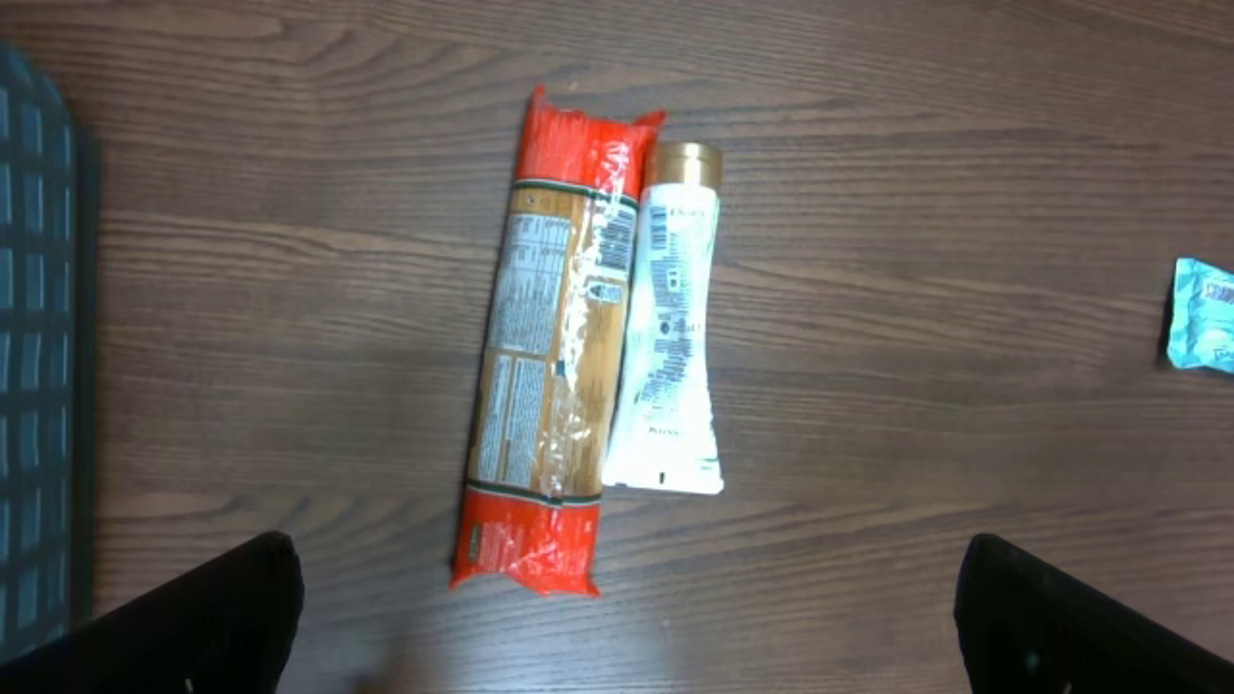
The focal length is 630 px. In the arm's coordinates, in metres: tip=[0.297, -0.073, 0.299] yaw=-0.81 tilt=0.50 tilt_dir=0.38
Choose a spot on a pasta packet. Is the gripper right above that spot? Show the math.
Pasta packet: at (529, 529)
Spot straight below the gripper: (522, 411)
Offset right in the picture ≈ 0.004 m
Offset up in the picture ≈ -0.068 m
Picture right, in the arm's axes = (cos(yaw), sin(yaw)) = (cos(-0.81), sin(-0.81)) = (0.689, -0.724)
Picture up, in the arm's axes = (-sin(yaw), cos(yaw)) = (0.724, 0.689)
Move = offset right * picture right + offset up * picture up = 0.004 * (0.689, -0.724) + (-0.068) * (0.724, 0.689) = (-0.046, -0.050) m
Target = tip + move = (0.297, -0.073) + (-0.046, -0.050) = (0.251, -0.123) m
Length of the move = sqrt((-0.046)^2 + (-0.050)^2) = 0.068 m
Lined up (within 0.02 m)? 0.068 >= 0.02, so no
